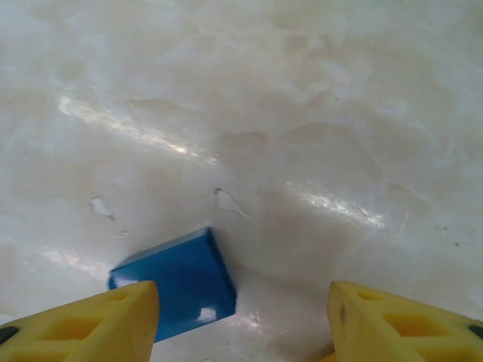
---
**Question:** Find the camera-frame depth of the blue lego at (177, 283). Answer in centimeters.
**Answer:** Roughly 10.8 cm.

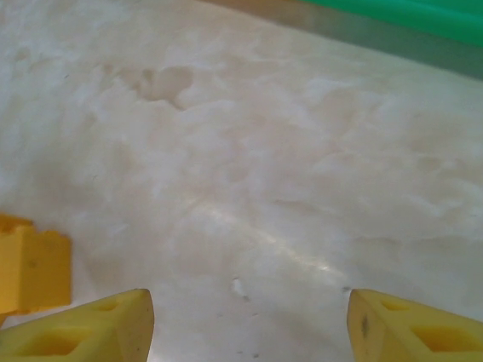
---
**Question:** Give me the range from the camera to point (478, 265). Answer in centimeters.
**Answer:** Roughly 12.7 cm.

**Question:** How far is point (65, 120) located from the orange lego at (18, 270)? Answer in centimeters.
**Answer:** Roughly 10.8 cm.

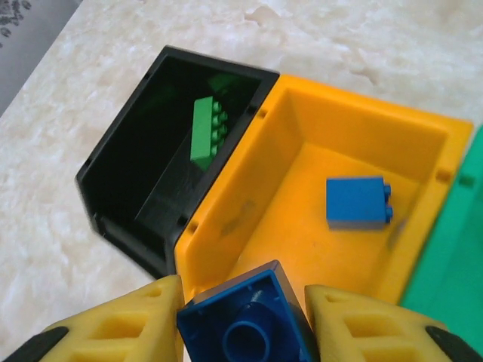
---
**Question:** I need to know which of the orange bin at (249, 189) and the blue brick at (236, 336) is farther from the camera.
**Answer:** The orange bin.

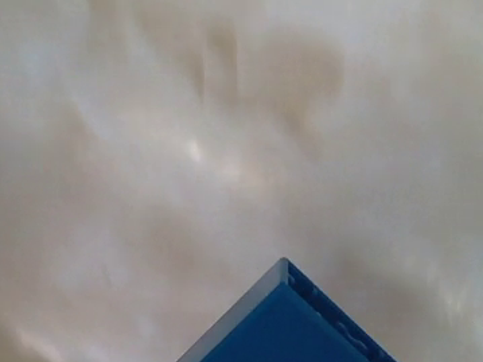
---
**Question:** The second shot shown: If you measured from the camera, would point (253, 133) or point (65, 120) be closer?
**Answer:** Point (253, 133).

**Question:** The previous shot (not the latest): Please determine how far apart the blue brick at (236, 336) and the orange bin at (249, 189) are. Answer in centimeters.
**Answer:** Roughly 13.5 cm.

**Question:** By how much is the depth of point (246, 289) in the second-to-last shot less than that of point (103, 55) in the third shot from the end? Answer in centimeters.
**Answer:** 14.6 cm.

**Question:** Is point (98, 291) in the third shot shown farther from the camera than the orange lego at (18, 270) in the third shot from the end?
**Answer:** Yes.

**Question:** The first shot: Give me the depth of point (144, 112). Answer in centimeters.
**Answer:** Roughly 11.8 cm.

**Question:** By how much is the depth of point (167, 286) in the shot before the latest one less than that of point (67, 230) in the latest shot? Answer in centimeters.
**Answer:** 6.7 cm.

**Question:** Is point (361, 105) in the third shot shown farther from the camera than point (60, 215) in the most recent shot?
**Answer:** Yes.

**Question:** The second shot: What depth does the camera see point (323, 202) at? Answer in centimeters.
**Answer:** Roughly 15.4 cm.

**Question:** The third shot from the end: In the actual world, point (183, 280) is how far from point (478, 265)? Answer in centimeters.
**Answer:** Roughly 12.9 cm.

